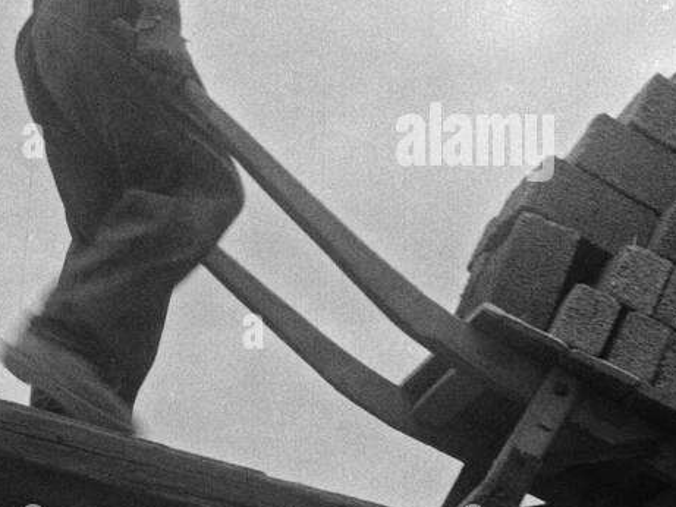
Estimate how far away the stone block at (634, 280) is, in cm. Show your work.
Endpoints: (610, 262), (663, 294)
Physical size: about 16.7 cm
Size in pixels = sqrt((663 - 610)^2 + (294 - 262)^2) = 62 px
Focal length: about 2510 px
Distance from the camera = focal length * physical size / size in pixels = 2510 * 16.7 / 62 = 676.1 cm
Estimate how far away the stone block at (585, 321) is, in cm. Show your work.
Endpoints: (600, 289), (572, 350)
Physical size: about 18.1 cm
Size in pixels = sqrt((600 - 572)^2 + (350 - 289)^2) = 67 px
Distance from the camera = focal length * physical size / size in pixels = 2510 * 18.1 / 67 = 678.1 cm
